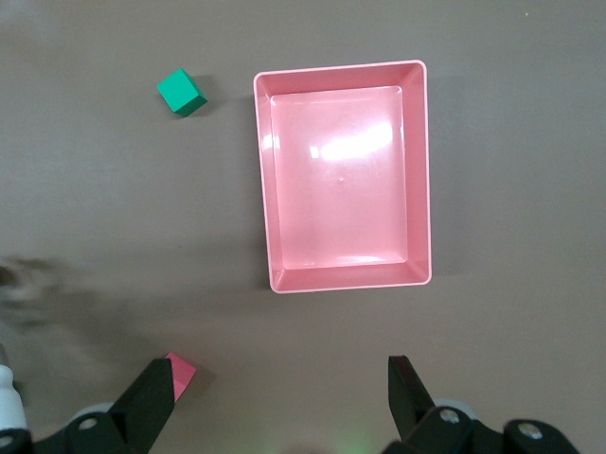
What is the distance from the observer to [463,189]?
0.615 metres

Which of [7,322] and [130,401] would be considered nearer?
[130,401]

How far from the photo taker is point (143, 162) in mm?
626

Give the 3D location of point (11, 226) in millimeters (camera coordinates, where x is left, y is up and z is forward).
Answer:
(525, 4, 649)

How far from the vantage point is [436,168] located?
61.2 centimetres

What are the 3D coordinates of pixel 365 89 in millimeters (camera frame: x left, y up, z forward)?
(-97, 227, 595)

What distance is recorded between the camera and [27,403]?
70.1 centimetres

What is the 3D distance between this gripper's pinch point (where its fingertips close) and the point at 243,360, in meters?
0.552

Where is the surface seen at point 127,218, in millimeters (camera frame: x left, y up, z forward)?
(313, 17, 642)

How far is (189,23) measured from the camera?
1.937ft

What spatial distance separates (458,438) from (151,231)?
2.079ft

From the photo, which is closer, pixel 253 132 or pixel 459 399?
pixel 253 132

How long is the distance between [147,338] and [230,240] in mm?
245

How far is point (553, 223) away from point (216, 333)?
62.0 centimetres

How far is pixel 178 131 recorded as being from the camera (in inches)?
24.29

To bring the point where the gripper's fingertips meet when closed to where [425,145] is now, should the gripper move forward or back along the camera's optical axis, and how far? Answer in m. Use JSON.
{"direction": "forward", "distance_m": 0.351}

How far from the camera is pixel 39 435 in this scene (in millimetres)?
710

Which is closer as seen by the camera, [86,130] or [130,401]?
[130,401]

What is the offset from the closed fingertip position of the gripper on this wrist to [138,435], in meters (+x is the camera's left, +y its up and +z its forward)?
(0.044, -0.008, -0.045)

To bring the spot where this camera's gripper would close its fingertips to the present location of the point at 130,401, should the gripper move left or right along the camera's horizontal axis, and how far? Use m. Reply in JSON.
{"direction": "left", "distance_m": 0.045}

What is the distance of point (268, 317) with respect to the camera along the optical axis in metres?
0.660

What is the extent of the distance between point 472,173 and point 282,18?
15.84 inches

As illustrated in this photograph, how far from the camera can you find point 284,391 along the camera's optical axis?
0.680 metres

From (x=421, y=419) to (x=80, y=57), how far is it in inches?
28.61

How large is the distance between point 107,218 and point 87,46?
28.8cm

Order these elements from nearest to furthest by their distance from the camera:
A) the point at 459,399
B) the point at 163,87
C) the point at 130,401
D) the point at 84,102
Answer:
the point at 130,401 → the point at 163,87 → the point at 84,102 → the point at 459,399

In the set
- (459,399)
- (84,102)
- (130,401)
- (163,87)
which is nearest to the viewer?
(130,401)
